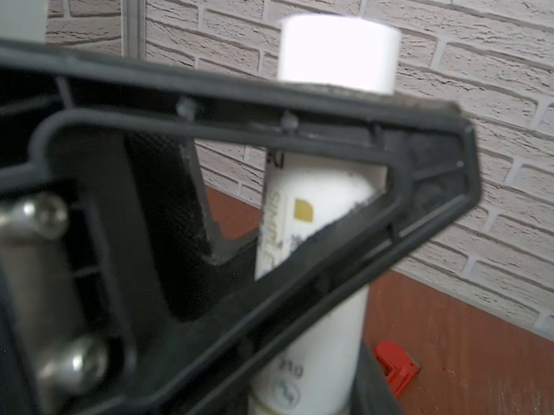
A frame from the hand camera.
Question: How far would the fingers have to move in a straight line to touch the white glue stick near [335, 62] (meters)?
Answer: 0.074 meters

